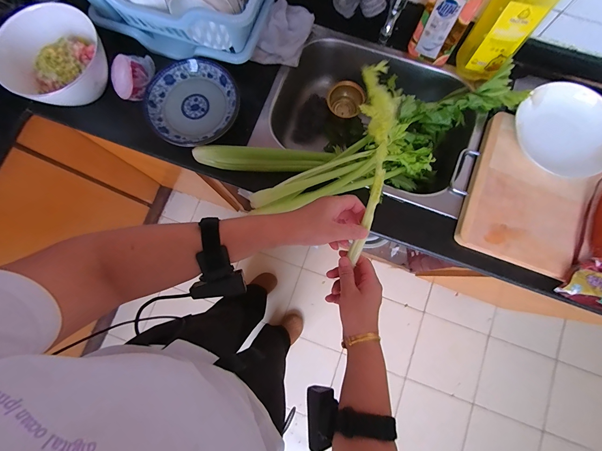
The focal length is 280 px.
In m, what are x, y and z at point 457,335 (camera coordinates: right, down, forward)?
(0.762, 0.536, 1.386)

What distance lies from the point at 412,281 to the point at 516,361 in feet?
2.021

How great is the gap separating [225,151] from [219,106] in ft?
0.389

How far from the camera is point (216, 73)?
24.76 inches

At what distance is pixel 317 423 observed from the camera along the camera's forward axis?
0.358 metres

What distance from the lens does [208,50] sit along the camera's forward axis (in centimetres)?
63.4

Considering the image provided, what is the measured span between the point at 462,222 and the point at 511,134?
0.722ft

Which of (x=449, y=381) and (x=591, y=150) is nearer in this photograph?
(x=591, y=150)

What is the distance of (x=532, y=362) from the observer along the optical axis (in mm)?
1358

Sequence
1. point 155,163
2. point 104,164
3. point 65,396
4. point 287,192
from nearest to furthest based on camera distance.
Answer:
point 65,396
point 287,192
point 104,164
point 155,163

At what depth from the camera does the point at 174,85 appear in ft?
2.106

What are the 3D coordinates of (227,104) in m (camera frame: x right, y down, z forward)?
(-0.163, -0.268, 0.628)

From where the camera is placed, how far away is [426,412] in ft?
4.336

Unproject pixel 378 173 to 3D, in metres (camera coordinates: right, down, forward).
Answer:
(0.107, -0.072, 0.390)

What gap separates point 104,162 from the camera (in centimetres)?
115.2

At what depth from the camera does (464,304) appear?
1.394 m

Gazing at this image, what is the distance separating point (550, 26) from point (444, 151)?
0.310 m

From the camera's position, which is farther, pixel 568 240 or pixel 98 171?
pixel 98 171

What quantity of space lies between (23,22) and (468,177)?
100.8 centimetres

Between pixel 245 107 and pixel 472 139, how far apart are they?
1.696 feet

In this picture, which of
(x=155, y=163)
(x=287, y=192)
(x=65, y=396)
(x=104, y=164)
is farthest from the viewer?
(x=155, y=163)

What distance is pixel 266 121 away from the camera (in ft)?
2.095

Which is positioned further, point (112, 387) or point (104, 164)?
point (104, 164)
